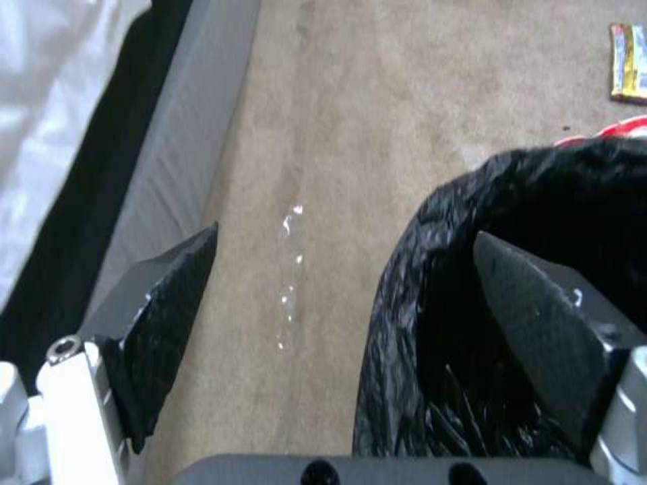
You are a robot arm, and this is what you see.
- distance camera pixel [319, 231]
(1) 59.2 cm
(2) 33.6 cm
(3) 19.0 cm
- 1
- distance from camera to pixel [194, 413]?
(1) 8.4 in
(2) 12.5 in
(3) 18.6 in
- 3
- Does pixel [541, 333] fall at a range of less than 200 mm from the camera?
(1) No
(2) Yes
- 2
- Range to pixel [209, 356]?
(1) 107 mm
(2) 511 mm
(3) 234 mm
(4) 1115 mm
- 2
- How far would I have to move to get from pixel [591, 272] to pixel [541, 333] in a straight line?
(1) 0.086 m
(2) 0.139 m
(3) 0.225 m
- 3
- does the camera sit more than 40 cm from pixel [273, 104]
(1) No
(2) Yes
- 2
